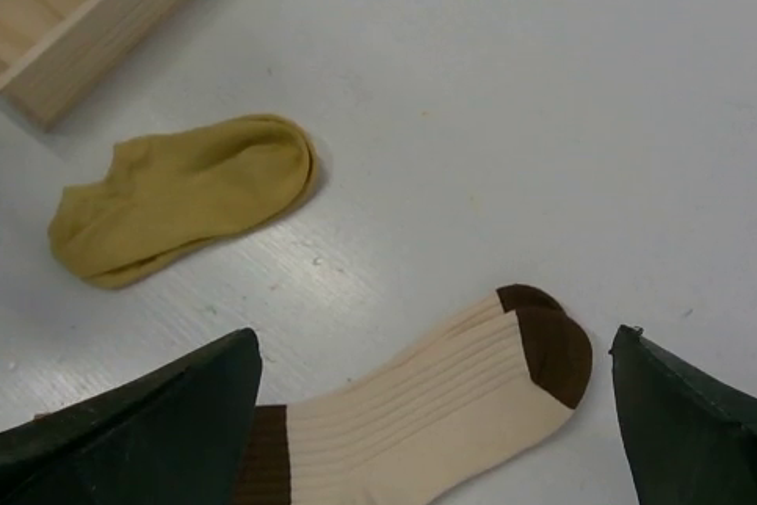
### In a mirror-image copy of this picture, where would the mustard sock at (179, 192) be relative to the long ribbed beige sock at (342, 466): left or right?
Right.

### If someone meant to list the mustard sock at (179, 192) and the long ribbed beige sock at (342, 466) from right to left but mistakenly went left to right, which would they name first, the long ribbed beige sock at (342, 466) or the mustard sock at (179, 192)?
The mustard sock.

